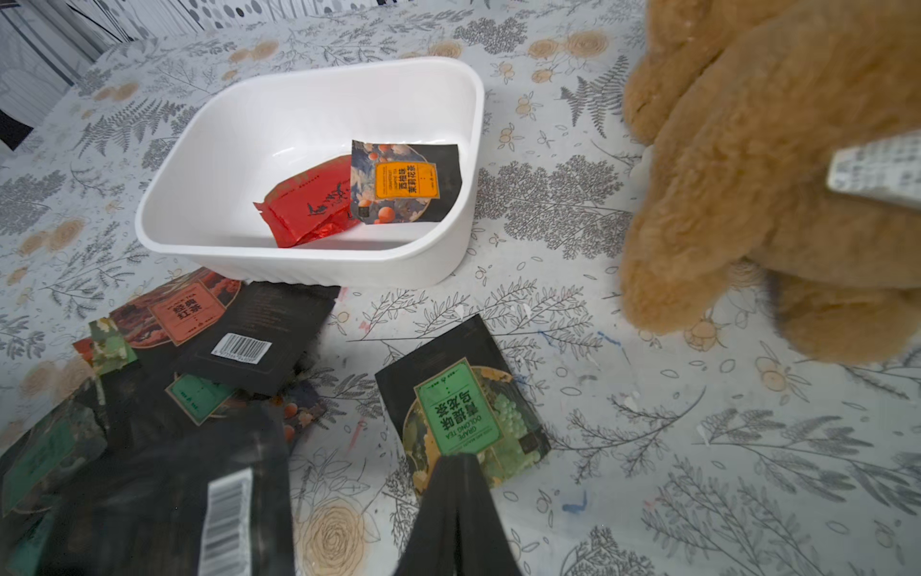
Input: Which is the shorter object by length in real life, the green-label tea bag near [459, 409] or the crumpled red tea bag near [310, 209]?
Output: the green-label tea bag
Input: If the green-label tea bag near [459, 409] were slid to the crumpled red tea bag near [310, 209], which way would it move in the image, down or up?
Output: up
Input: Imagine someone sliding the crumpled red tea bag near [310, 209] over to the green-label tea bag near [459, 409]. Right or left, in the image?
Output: right
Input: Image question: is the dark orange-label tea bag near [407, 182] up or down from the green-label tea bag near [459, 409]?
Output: up
